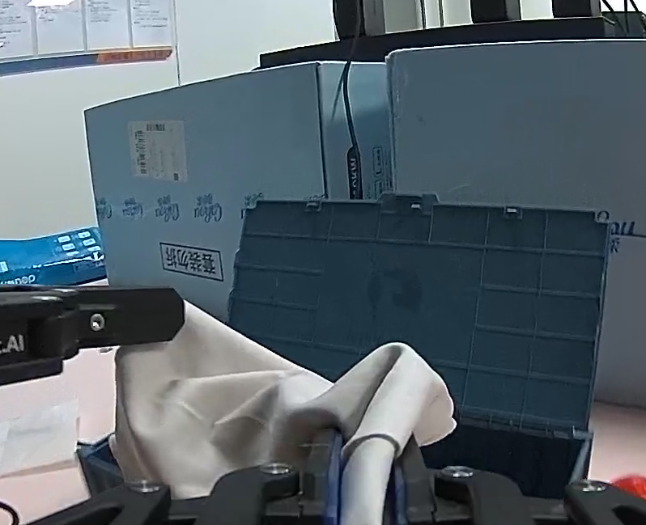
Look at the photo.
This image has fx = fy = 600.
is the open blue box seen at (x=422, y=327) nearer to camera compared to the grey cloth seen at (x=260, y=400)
No
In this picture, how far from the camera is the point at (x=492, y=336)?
27 centimetres
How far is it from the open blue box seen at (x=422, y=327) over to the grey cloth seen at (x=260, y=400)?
15 centimetres
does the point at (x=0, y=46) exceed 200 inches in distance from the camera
No
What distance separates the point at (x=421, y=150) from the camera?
47 centimetres
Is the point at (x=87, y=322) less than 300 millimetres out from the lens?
Yes
